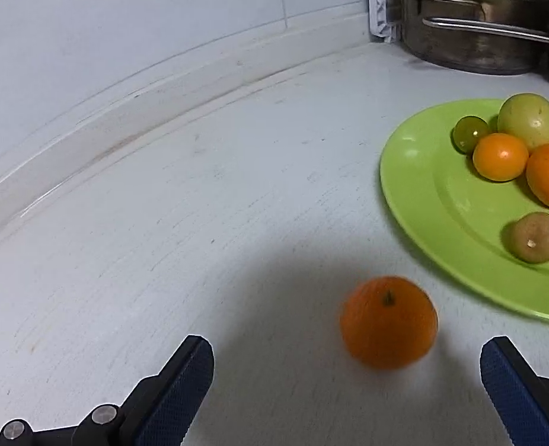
Query: Which is the more faraway one, the spot at pixel <91, 390> or the loose orange located at <388, 321>? Return JSON.
Result: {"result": "spot at pixel <91, 390>"}
Query: Which is the more faraway one, the spot at pixel <125, 119> or the green plate located at <446, 218>? Return JSON.
Result: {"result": "spot at pixel <125, 119>"}
Query: Which is the more faraway one, the spot at pixel <488, 346> or the spot at pixel <194, 330>? Return JSON.
Result: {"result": "spot at pixel <194, 330>"}
Query: Which is the more faraway one, the spot at pixel <201, 141> or the spot at pixel <299, 378>? Return JSON.
Result: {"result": "spot at pixel <201, 141>"}
Query: Where along the depth axis is the spot at pixel <305, 345>, counting from the camera in inches? Return JSON.
Result: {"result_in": 6.4}
Query: Please determine how far apart the green plate located at <446, 218> and the loose orange located at <388, 321> are. (in inches) Return JSON.
Result: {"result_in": 3.4}
